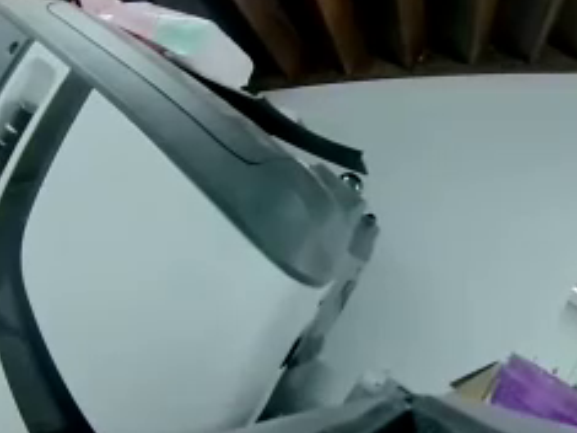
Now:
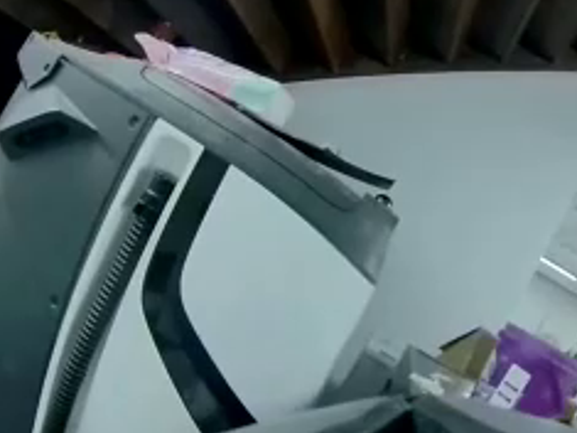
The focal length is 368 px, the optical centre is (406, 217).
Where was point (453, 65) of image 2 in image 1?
[476, 67]
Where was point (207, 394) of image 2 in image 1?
[49, 402]
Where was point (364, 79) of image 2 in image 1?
[380, 83]
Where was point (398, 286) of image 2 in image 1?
[401, 312]
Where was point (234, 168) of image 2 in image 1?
[97, 93]
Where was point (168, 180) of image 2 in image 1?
[26, 111]
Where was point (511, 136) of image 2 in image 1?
[541, 144]
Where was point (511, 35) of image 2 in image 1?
[538, 31]
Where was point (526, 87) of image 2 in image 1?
[557, 90]
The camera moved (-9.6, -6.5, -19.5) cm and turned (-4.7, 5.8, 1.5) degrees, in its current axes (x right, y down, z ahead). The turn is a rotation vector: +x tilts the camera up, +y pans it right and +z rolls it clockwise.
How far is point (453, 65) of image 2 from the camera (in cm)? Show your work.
Match in image 1: (476, 67)
Lens distortion: too large to triangulate
Estimated depth ~ 175.7 cm
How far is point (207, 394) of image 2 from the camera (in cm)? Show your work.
Match in image 1: (49, 402)
Lens distortion: too large to triangulate
Estimated depth ~ 41.6 cm
